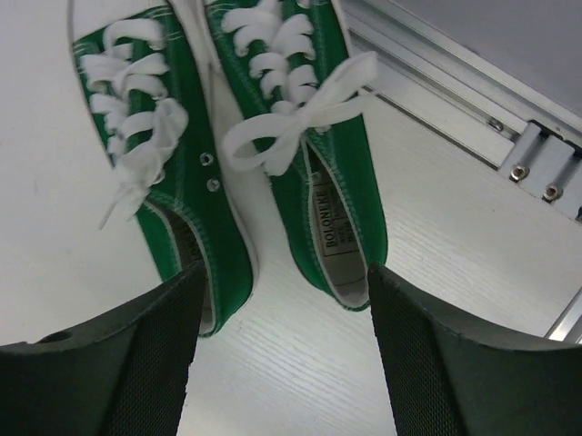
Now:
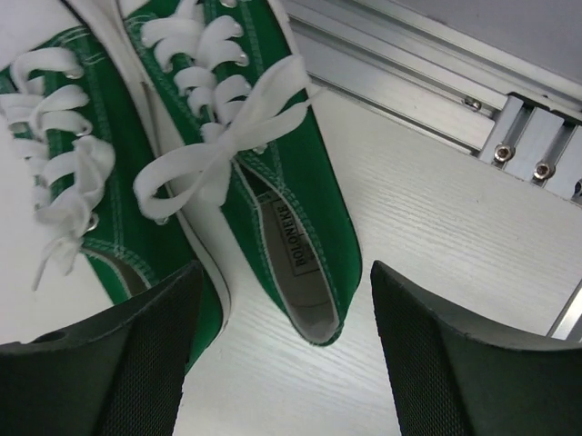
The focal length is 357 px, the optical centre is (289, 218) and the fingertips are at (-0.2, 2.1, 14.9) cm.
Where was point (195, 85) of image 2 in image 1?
[271, 68]
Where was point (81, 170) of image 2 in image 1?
[160, 127]
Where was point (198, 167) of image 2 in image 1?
[275, 134]
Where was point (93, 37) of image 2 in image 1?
[175, 17]
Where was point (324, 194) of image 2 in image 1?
[366, 181]
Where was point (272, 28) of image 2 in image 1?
[335, 32]
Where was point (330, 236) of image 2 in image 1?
[368, 218]
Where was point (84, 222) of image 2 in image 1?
[155, 174]
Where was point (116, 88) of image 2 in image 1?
[189, 64]
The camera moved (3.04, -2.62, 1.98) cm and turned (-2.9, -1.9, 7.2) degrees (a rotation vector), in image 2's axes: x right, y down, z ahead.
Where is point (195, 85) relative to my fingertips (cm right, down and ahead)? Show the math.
In image 1: (271, 68)
Lens distortion: small
Without the rotation = (271, 68) rotated by (2.9, 1.9, -7.2) degrees = (262, 49)
Shift in x = 262 - 195 = 67 px
Pixels from centre = 262 - 289 = -27 px
Depth = (focal length * move right - pixels from centre * move ahead) / shift = (357 * 3.04 - (-27) * 1.98) / 67 = (1085.28 - (-53.46)) / 67 = 1138.74 / 67 = 17.0 cm
Right of the camera = (x - centre x) * depth / focal length = (195 - 289) * 17.0 / 357 = -4.5 cm
Down from the camera = (y - centre y) * depth / focal length = (85 - 218) * 17.0 / 357 = -6.3 cm
Offset = (right, down, depth) - fingertips = (-4.5, -6.3, 17.0) - (-0.2, 2.1, 14.9) = (-4.3, -8.4, 2.1) cm
Between the fingers? no
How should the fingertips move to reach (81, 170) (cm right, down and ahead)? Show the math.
In image 1: (160, 127)
Lens distortion: small
Without the rotation = (160, 127) rotated by (2.9, 1.9, -7.2) degrees = (160, 125)
Shift in x = 160 - 81 = 79 px
Pixels from centre = 160 - 289 = -129 px
Depth = (focal length * move right - pixels from centre * move ahead) / shift = (357 * 3.04 - (-129) * 1.98) / 79 = (1085.28 - (-255.42)) / 79 = 1340.7 / 79 = 17.0 cm
Right of the camera = (x - centre x) * depth / focal length = (81 - 289) * 17.0 / 357 = -9.9 cm
Down from the camera = (y - centre y) * depth / focal length = (170 - 218) * 17.0 / 357 = -2.3 cm
Offset = (right, down, depth) - fingertips = (-9.9, -2.3, 17.0) - (-0.2, 2.1, 14.9) = (-9.7, -4.4, 2.1) cm
Between the fingers? no
